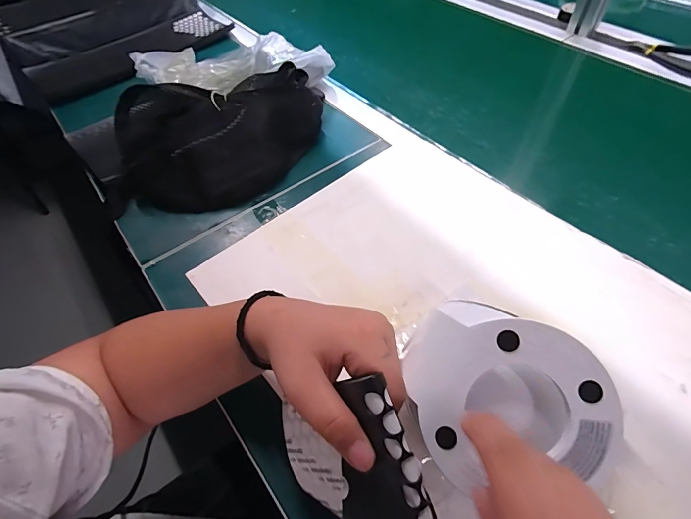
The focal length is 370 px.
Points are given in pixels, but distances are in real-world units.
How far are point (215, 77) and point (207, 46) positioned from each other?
8.29 inches

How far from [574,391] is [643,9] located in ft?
3.985

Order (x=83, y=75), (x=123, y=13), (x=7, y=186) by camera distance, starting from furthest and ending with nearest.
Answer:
(x=7, y=186)
(x=123, y=13)
(x=83, y=75)

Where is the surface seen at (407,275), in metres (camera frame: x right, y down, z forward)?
(0.062, 0.016, 0.374)

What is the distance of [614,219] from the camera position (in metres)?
0.416

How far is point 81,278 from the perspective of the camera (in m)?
1.841

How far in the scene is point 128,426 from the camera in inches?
12.04

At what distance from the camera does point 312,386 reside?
195 mm

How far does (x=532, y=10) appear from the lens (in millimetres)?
759

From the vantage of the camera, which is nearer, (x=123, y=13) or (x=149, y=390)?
(x=149, y=390)

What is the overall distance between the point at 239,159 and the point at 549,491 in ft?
1.472

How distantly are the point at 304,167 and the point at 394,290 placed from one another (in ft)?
0.720

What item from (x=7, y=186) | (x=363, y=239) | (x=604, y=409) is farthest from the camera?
(x=7, y=186)

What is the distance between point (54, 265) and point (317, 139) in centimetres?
186.2

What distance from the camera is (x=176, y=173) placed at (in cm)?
46.1

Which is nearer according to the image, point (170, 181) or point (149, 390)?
point (149, 390)

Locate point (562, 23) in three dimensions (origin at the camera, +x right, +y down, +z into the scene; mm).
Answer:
(429, -466, 737)

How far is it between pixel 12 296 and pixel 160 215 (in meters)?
1.912

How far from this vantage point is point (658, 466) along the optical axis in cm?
27.3

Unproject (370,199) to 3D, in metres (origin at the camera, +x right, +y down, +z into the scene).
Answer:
(0.030, -0.072, 0.444)

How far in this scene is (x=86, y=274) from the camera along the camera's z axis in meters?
1.836

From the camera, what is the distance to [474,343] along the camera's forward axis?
19.0 centimetres

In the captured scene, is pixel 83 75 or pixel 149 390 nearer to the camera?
pixel 149 390
